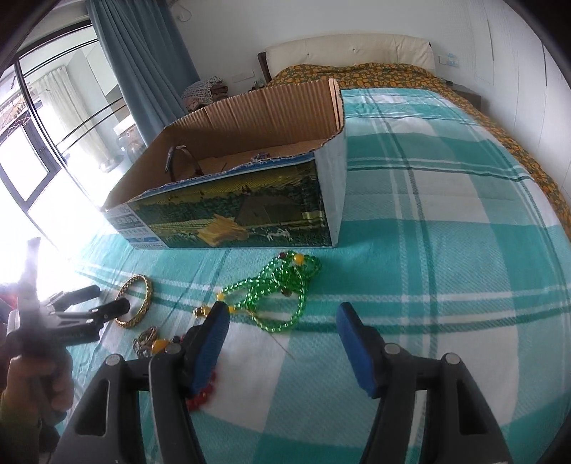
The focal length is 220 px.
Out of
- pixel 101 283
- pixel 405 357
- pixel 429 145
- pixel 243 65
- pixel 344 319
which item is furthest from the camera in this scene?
pixel 243 65

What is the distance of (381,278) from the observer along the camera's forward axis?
0.145m

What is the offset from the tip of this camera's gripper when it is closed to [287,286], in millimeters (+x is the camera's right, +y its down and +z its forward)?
(3, -9, 22)

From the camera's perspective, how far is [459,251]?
0.133 meters

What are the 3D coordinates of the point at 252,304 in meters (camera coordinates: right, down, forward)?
(-0.021, 0.043, 0.158)

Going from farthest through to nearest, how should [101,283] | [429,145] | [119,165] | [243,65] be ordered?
[119,165] → [243,65] → [101,283] → [429,145]

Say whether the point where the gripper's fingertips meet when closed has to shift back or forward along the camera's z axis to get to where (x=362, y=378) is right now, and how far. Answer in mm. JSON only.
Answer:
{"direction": "back", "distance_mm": 60}

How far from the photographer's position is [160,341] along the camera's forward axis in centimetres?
14.5

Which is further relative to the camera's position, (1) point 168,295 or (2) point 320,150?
(1) point 168,295

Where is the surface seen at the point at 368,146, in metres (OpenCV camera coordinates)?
(0.115, -0.132, 0.251)

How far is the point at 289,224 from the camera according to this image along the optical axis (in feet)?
0.531

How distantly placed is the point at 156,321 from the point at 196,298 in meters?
0.052

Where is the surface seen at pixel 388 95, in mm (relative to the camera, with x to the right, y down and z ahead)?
(251, -355, 379)

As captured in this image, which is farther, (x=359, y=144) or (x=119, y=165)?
(x=119, y=165)

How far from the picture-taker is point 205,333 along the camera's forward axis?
3.35 inches

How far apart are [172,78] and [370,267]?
8.532 ft

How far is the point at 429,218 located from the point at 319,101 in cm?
20.1

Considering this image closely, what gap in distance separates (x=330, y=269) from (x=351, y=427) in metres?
0.113

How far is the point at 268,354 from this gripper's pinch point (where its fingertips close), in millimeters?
38

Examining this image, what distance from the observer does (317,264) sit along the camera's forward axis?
0.163 m

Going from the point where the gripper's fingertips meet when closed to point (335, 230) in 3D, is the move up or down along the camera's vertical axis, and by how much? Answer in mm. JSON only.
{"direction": "up", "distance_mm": 49}

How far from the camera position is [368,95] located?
0.399 meters

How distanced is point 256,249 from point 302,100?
20.8cm

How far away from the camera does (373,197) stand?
0.638ft

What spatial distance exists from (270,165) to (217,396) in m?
0.156

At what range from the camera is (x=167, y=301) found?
0.189m

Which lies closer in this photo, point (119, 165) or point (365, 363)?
point (365, 363)
